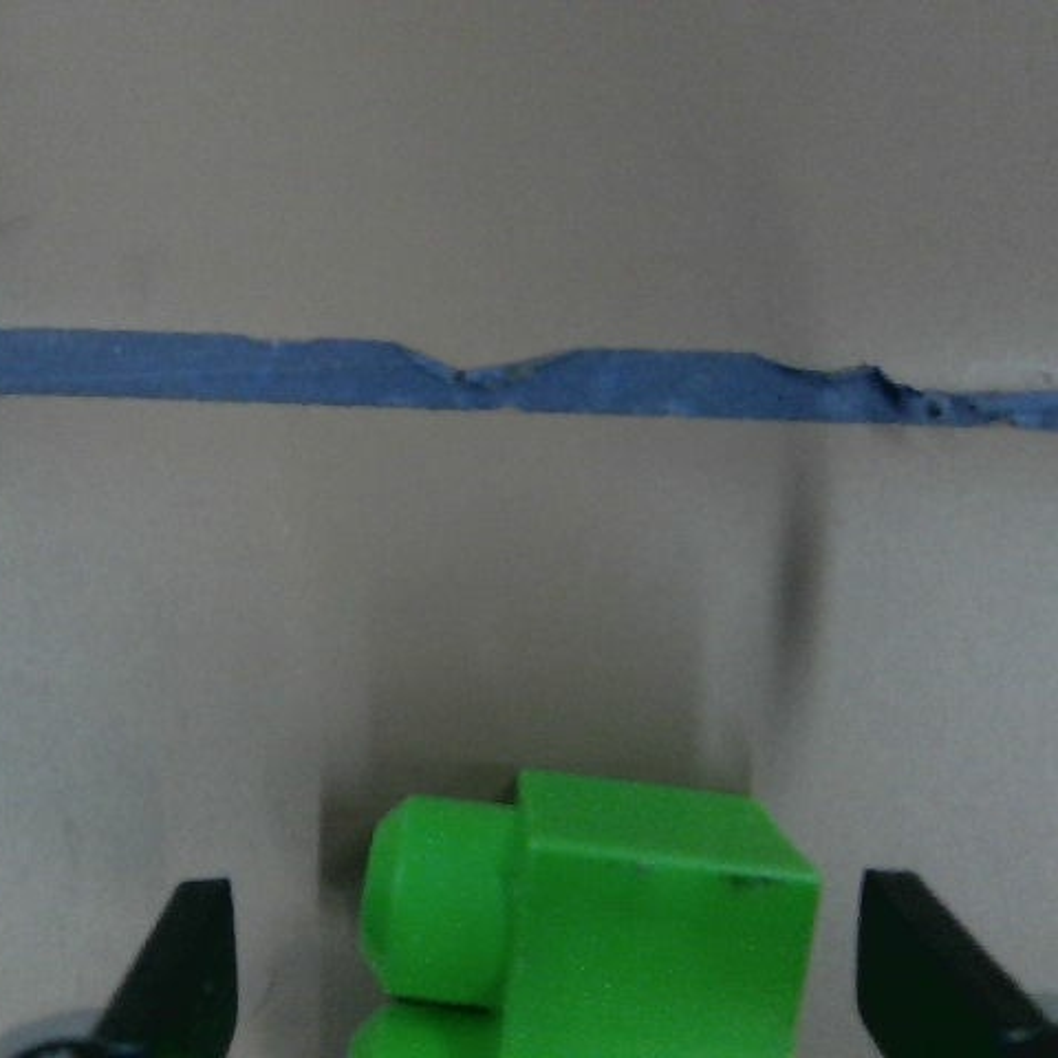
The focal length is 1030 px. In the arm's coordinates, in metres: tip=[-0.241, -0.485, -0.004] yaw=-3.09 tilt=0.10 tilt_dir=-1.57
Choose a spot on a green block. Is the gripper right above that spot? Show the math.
Green block: pixel (600, 915)
Where the gripper would land: (540, 898)
Error right in the image ≈ 0.005 m
Error up in the image ≈ 0.009 m
Image right, in the arm's axes = (cos(yaw), sin(yaw)) = (cos(-3.09), sin(-3.09)) = (-0.999, -0.052)
Image up, in the arm's axes = (-sin(yaw), cos(yaw)) = (0.052, -0.999)
Move = error right × image right + error up × image up = 0.005 × (-0.999, -0.052) + 0.009 × (0.052, -0.999) = (-0.005, -0.009) m
Target = tip + move = (-0.241, -0.485) + (-0.005, -0.009) = (-0.246, -0.494) m
Length of the move = √((-0.005)² + (-0.009)²) = 0.010 m
Lined up (within 0.02 m)? 0.010 < 0.02, so yes
